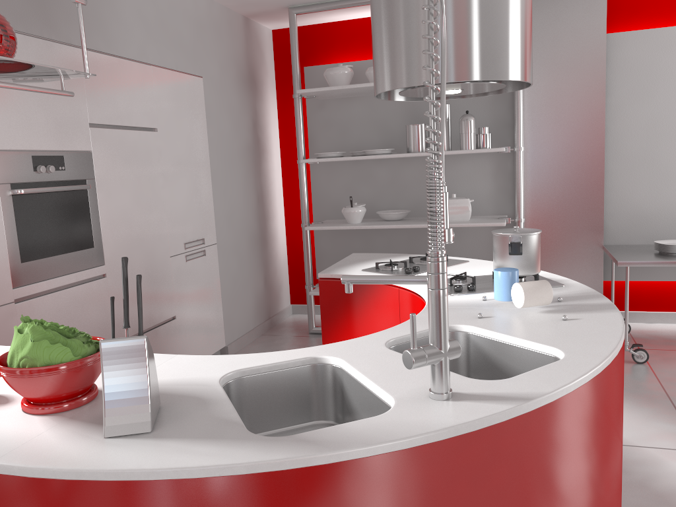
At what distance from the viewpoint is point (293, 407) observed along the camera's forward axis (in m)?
1.53

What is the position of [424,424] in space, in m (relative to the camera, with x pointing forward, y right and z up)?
(1.11, 0.16, -0.32)

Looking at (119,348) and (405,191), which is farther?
(405,191)

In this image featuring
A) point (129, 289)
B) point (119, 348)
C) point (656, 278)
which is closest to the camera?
point (119, 348)

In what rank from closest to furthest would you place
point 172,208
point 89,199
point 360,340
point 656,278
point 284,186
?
point 360,340
point 89,199
point 172,208
point 656,278
point 284,186

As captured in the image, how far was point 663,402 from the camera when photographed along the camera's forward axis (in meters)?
3.20

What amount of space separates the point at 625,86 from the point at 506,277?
302 cm

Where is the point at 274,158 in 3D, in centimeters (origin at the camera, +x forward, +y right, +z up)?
(526, -57, 85)

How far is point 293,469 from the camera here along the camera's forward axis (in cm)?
101

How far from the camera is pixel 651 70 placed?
414cm

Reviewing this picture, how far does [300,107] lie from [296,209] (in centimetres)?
111

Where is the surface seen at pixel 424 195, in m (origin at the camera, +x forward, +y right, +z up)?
(4.75, 0.70, 0.47)

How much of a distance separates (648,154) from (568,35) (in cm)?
103

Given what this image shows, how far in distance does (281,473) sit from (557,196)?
389 centimetres

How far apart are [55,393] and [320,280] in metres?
1.59

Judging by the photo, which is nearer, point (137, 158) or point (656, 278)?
point (137, 158)

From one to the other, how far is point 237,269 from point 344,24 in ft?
7.53

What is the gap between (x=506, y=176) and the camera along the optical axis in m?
4.54

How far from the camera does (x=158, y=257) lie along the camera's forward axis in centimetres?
357

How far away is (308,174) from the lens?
17.5 feet

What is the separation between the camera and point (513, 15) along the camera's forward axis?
215 centimetres

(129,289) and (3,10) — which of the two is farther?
(129,289)

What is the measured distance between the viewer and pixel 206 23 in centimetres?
413
